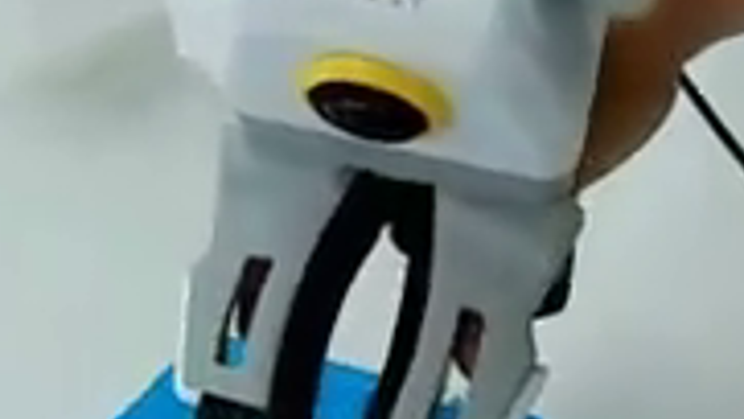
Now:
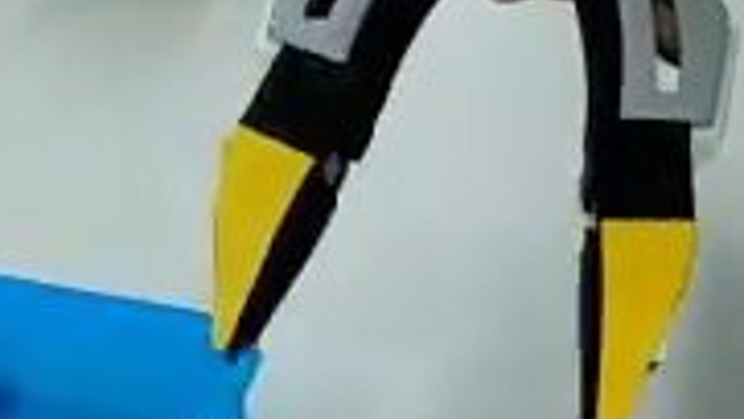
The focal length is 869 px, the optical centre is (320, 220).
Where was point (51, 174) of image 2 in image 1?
hidden
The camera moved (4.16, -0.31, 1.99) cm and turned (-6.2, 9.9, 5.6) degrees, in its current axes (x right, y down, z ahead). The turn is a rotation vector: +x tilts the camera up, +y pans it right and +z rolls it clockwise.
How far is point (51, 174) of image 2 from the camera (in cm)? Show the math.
Same point in image 1: hidden, so can't triangulate
Depth ≈ 41.7 cm
